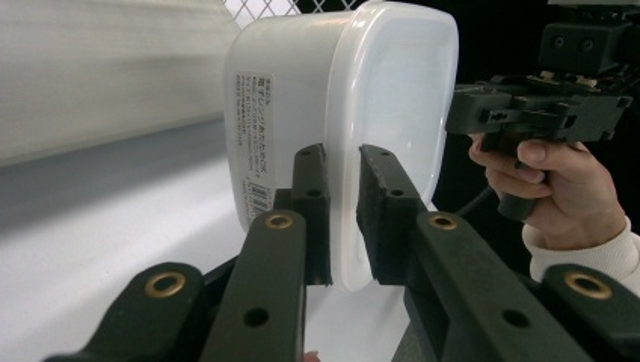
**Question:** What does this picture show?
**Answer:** A black gripper is positioned around the edge of a white plastic container with a lid, while a person's hand holds another black device on the right.

**Question:** Taking point 391,211 as the closer one, how much farther is point 236,124? No need to be exact. Reply in plain English.
**Answer:** The range offset of point 236,124 beyond point 391,211 is 8 cm.

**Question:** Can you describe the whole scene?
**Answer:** A white plastic container with a printed label is tipped on its side over a white surface, with the black jaws of a gripper at its rim. On the right, a hand with a light-coloured sleeve holds a black mechanical device. The background is dark on the right, and a bit of wire mesh shows at the top.

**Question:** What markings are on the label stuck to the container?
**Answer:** Japanese text and a barcode

**Question:** what is distance of the container @ 347,113 to the camera
No need to be exact. Reply in plain English.
**Answer:** The photo places the container @ 347,113 at a depth of 11 cm.

